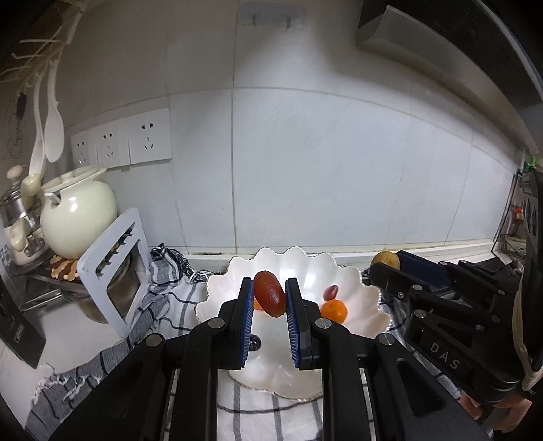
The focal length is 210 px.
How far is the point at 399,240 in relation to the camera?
1.440 feet

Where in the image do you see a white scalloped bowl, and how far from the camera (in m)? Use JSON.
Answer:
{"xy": [356, 281], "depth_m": 0.344}

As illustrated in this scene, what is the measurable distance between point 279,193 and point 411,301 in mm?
298

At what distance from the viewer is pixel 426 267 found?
0.434ft

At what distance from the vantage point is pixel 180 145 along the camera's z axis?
12.17 inches

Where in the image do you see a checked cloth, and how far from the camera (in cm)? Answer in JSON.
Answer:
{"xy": [176, 299], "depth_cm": 35.0}

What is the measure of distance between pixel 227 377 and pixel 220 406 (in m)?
0.048

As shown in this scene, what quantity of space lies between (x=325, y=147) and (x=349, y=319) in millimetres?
296

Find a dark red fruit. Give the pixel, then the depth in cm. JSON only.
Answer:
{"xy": [331, 291], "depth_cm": 36.0}

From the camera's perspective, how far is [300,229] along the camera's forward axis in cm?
40.8

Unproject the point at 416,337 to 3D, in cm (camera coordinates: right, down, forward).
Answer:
(7.1, 5.2, 7.2)

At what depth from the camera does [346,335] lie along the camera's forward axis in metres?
0.068

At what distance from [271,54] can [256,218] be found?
29.7 cm

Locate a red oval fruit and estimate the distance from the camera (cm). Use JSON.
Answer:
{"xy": [269, 293], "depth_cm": 11.6}

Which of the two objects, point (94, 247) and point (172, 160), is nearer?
point (94, 247)

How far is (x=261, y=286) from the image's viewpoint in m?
0.119

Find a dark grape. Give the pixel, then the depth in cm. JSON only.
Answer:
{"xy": [255, 342], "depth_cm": 26.7}

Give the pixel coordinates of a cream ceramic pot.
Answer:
(78, 213)

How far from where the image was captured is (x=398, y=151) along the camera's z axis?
1.085ft

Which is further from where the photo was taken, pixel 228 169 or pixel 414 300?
pixel 228 169

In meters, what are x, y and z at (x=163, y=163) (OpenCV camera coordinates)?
(-0.185, -0.118, 0.321)

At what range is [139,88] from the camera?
0.245 metres

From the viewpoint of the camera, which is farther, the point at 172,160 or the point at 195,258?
the point at 195,258
